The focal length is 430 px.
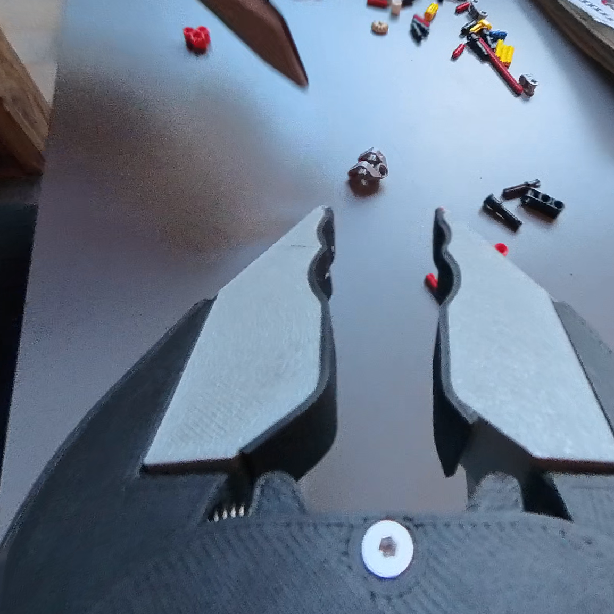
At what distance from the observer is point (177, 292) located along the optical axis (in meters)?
0.202

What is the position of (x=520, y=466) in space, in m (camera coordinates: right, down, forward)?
(0.032, 0.023, 0.062)

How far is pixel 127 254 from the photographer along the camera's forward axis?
0.211 m

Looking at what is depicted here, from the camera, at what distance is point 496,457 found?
66 millimetres

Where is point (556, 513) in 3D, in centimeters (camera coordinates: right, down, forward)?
(3.5, 2.8, 5.8)

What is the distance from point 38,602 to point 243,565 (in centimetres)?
2.4

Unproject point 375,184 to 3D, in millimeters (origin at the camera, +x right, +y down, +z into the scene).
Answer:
(39, -69, 228)

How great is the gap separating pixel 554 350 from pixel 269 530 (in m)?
0.057

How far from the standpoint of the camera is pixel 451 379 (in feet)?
0.244

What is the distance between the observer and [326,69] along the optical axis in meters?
0.269

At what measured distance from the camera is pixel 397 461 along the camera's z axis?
17.0 cm

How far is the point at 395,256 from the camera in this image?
0.683ft

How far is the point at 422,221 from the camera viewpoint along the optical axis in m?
0.217

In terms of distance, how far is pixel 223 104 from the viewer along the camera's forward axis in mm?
253
